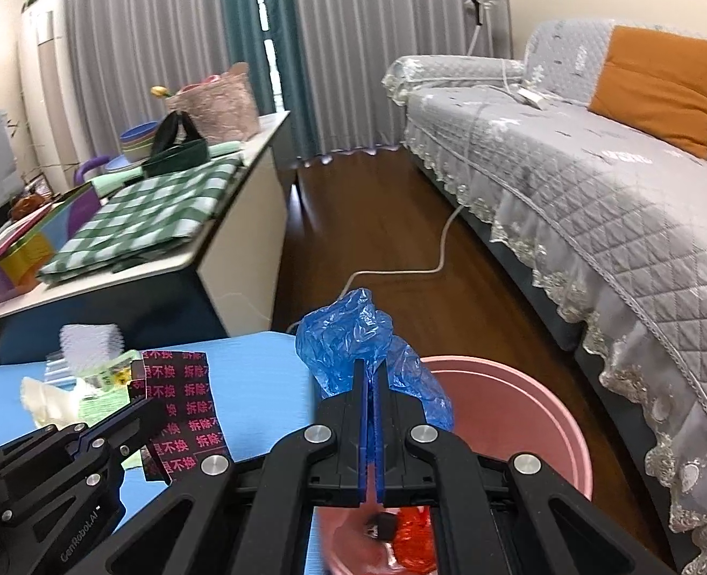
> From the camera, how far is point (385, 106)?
184.0 cm
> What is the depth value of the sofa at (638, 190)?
29.6 cm
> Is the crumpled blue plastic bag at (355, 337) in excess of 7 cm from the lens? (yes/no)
Yes
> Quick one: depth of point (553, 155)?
45.9 cm
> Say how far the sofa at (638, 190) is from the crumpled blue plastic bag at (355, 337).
43.2 cm
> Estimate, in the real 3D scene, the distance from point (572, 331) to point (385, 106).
181.2 cm
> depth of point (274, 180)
76.0 cm
